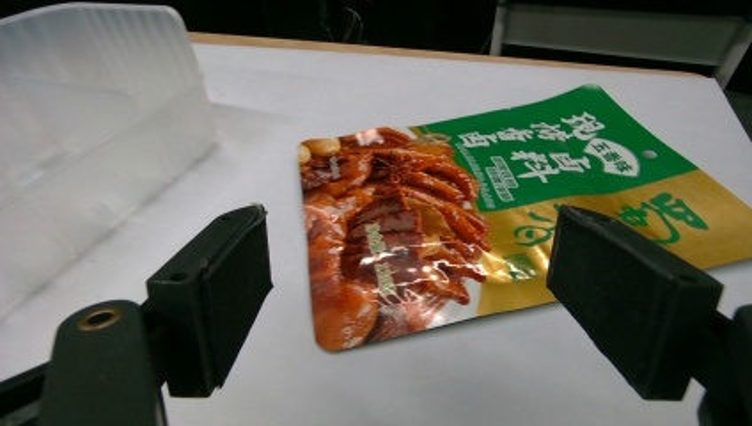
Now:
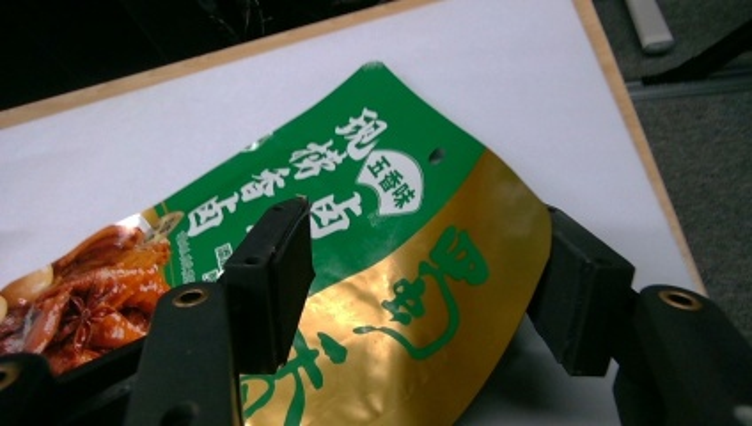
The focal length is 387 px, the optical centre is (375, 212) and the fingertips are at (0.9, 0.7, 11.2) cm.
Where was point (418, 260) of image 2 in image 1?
[640, 200]
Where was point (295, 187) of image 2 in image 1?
[540, 142]
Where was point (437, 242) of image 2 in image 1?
[655, 197]
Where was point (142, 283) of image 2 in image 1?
[437, 161]
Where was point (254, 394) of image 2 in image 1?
[537, 235]
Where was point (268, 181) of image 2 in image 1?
[518, 134]
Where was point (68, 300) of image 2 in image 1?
[373, 158]
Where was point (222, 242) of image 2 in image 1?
[494, 155]
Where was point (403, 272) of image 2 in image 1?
[628, 202]
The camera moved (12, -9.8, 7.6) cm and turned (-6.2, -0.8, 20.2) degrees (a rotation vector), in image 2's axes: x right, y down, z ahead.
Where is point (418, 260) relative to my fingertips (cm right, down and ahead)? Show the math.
In image 1: (640, 200)
Lens distortion: small
Corrected for the turn = (640, 200) rotated by (6.2, 0.8, -20.2) degrees = (625, 63)
Disparity in x = 625 - 418 = 207 px
Pixels from centre = 625 - 375 = 250 px
Depth = (focal length * move right - pixels from centre * move ahead) / disparity = (387 * 12 - 250 * 7.6) / 207 = (4644 - 1900) / 207 = 2744 / 207 = 13.3 cm
Right of the camera = (x - centre x) * depth / focal length = (418 - 375) * 13.3 / 387 = 1.5 cm
Down from the camera = (y - centre y) * depth / focal length = (260 - 212) * 13.3 / 387 = 1.6 cm
Offset = (right, down, depth) - fingertips = (1.5, 1.6, 13.3) - (0.9, 0.7, 11.2) = (0.6, 0.9, 2.1) cm
Between the fingers? no
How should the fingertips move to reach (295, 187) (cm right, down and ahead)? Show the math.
In image 1: (540, 142)
Lens distortion: small
Corrected for the turn = (540, 142) rotated by (6.2, 0.8, -20.2) degrees = (509, 42)
Disparity in x = 509 - 295 = 214 px
Pixels from centre = 509 - 375 = 134 px
Depth = (focal length * move right - pixels from centre * move ahead) / disparity = (387 * 12 - 134 * 7.6) / 214 = (4644 - 1018.4) / 214 = 3625.6 / 214 = 16.9 cm
Right of the camera = (x - centre x) * depth / focal length = (295 - 375) * 16.9 / 387 = -3.5 cm
Down from the camera = (y - centre y) * depth / focal length = (187 - 212) * 16.9 / 387 = -1.1 cm
Offset = (right, down, depth) - fingertips = (-3.5, -1.1, 16.9) - (0.9, 0.7, 11.2) = (-4.4, -1.8, 5.7) cm
Between the fingers? no
